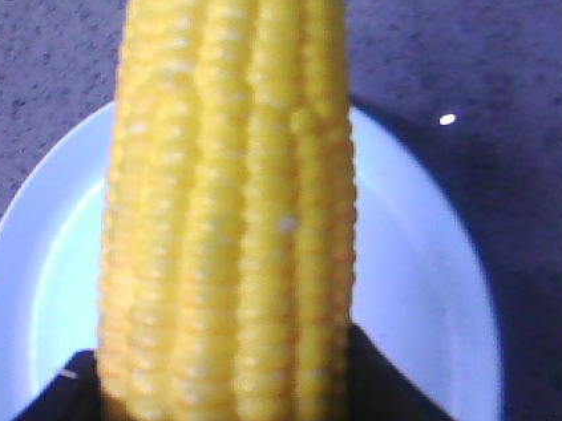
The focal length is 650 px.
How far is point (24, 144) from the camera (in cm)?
28.1
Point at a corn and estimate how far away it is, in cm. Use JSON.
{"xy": [226, 283], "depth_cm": 8.9}
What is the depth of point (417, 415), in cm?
8.1
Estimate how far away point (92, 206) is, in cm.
25.2
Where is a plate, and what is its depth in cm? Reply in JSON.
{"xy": [421, 303], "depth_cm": 18.9}
